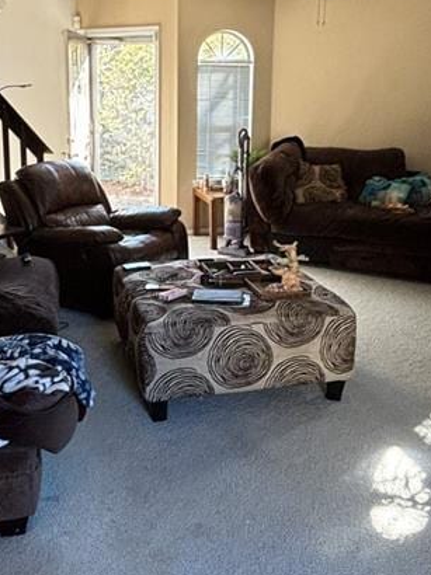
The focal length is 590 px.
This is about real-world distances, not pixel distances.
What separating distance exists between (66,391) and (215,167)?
444cm

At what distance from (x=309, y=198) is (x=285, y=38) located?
1.86 m

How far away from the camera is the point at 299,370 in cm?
293

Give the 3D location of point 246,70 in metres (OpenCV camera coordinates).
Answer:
(0.32, -2.25, 5.97)

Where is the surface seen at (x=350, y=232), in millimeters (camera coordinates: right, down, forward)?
(1097, -469, 4938)

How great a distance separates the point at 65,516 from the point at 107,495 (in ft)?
0.60

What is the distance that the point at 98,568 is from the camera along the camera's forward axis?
6.56 ft

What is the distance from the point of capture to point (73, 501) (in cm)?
229

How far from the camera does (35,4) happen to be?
5.45 meters

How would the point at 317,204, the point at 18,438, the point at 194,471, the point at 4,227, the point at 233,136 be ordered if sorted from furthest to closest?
1. the point at 233,136
2. the point at 317,204
3. the point at 4,227
4. the point at 194,471
5. the point at 18,438

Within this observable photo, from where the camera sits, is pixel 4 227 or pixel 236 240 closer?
pixel 4 227

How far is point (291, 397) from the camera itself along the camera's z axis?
309 cm

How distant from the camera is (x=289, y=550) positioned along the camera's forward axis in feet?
6.95

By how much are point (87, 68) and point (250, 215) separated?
102 inches

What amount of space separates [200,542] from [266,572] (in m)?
0.24

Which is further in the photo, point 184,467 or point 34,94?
point 34,94

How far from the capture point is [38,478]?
81.3 inches

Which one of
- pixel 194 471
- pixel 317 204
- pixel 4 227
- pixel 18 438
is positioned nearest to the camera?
pixel 18 438

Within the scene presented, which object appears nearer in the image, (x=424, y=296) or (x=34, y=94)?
(x=424, y=296)

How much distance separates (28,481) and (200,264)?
1711mm

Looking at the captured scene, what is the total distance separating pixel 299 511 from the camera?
7.56 feet

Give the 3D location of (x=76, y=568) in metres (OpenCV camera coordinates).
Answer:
(-0.45, 0.90, 1.99)

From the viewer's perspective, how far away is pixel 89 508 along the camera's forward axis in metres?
2.26
